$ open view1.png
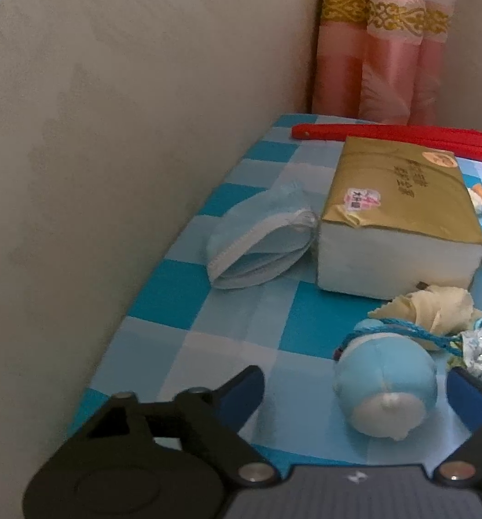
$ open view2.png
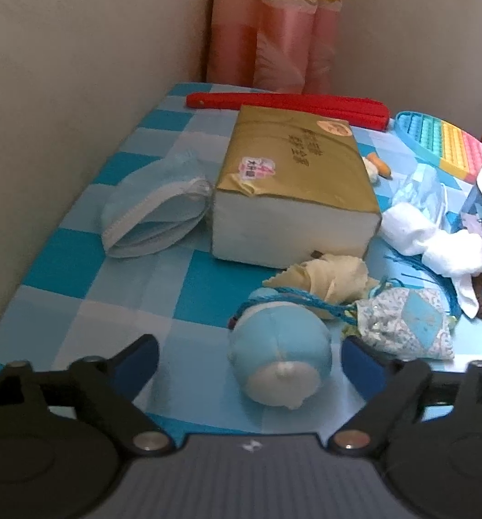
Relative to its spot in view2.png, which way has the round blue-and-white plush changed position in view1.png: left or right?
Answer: right
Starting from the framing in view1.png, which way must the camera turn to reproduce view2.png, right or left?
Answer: right
